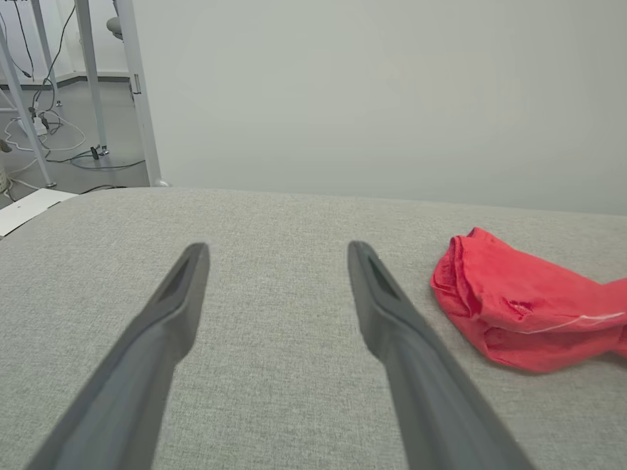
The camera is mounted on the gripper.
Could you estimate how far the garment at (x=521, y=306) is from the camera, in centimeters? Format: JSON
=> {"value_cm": 23.7}
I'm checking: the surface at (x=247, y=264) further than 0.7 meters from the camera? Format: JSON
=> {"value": false}
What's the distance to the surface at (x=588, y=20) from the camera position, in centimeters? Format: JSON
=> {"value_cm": 52.7}
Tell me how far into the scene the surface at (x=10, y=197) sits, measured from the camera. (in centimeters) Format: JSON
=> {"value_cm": 108.0}
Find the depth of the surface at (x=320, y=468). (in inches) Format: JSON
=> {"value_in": 7.1}
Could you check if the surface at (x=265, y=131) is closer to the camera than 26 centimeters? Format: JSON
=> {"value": false}
